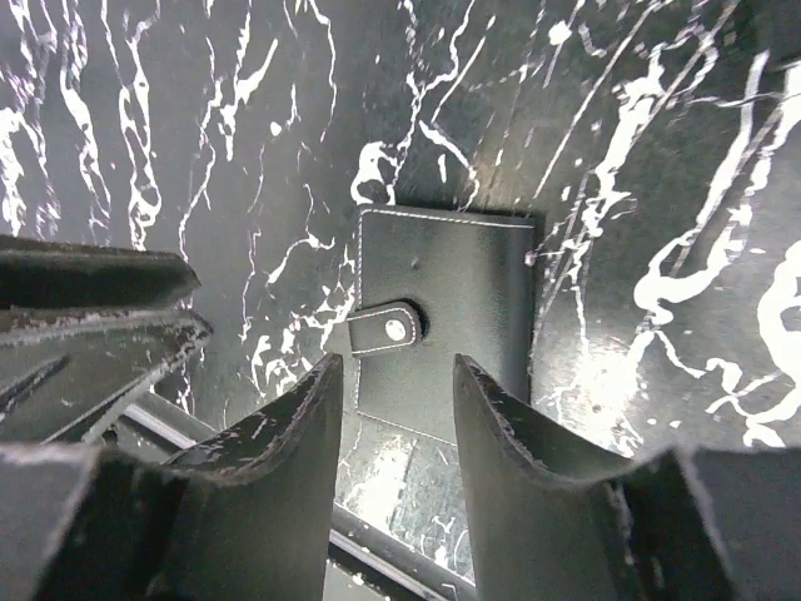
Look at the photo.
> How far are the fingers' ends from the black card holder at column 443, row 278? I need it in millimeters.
~71 millimeters.
